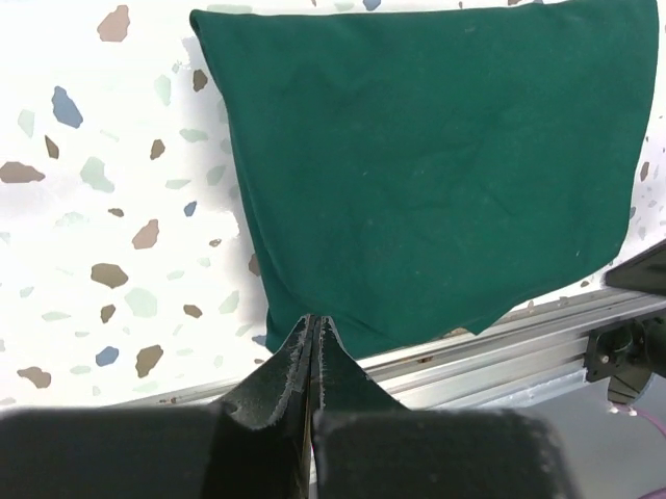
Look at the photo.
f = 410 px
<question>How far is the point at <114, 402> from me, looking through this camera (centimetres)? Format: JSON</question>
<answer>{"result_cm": 27.8}</answer>
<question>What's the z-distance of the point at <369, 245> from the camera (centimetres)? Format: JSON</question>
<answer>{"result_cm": 24.6}</answer>
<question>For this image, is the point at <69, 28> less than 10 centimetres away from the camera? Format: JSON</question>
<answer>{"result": false}</answer>
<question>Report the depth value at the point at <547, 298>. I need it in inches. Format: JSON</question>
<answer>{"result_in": 16.8}</answer>
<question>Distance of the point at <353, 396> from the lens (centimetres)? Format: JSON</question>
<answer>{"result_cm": 7.7}</answer>
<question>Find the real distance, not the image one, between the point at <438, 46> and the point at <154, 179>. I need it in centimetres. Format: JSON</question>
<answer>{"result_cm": 18.5}</answer>
